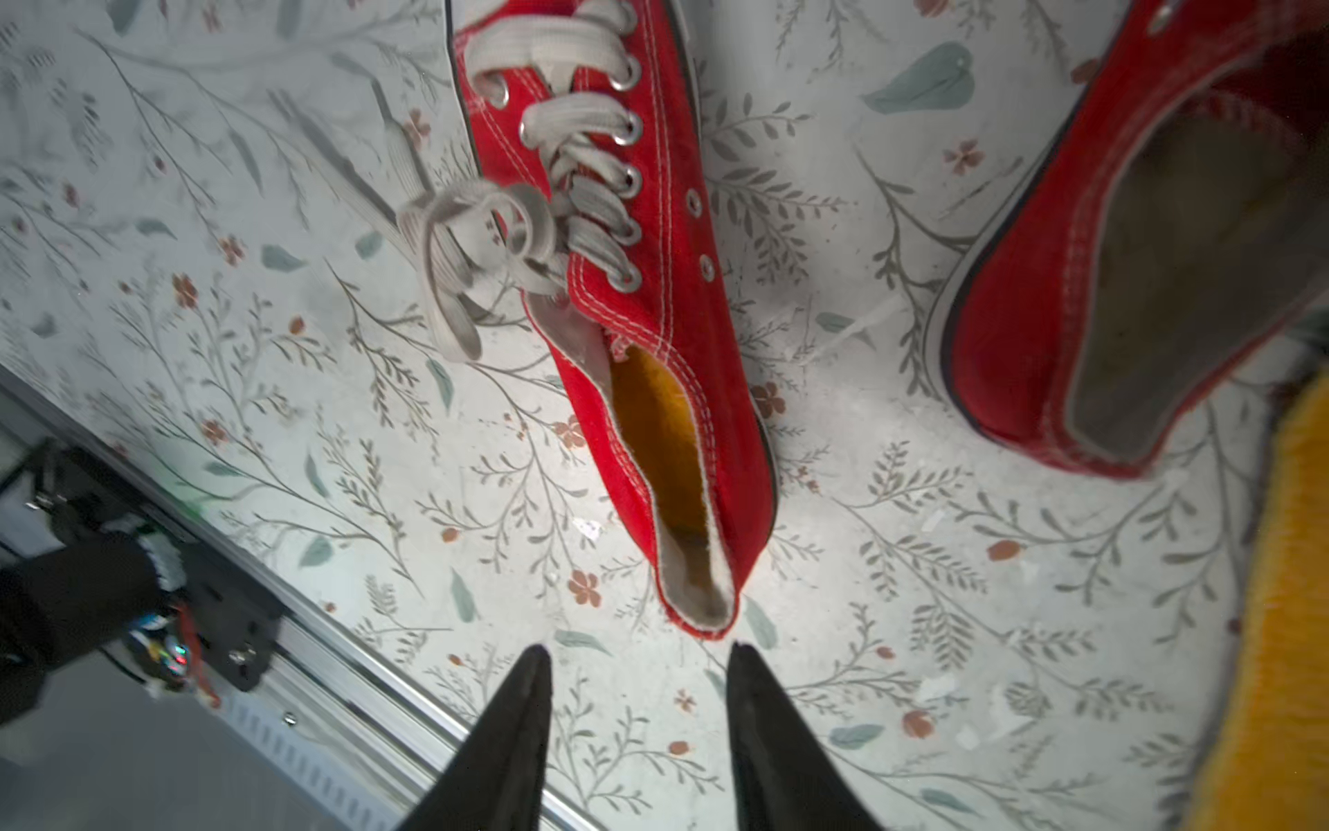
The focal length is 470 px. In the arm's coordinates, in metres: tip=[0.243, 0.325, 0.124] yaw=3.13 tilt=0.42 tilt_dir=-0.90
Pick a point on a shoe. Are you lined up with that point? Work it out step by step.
Shoe: pixel (1151, 255)
Spot straight below the gripper: (694, 552)
Error right in the picture ≈ 0.136 m
Error up in the picture ≈ 0.089 m
Picture right, in the arm's axes = (cos(yaw), sin(yaw)) = (cos(3.13), sin(3.13)) = (-1.000, 0.012)
Picture up, in the arm's axes = (-sin(yaw), cos(yaw)) = (-0.012, -1.000)
Move = error right * picture right + error up * picture up = 0.136 * (-1.000, 0.012) + 0.089 * (-0.012, -1.000) = (-0.137, -0.087) m
Target = tip + move = (0.243, 0.325) + (-0.137, -0.087) = (0.106, 0.238) m
Length of the move = sqrt((-0.137)^2 + (-0.087)^2) = 0.162 m
Lined up (within 0.02 m)? 0.162 >= 0.02, so no
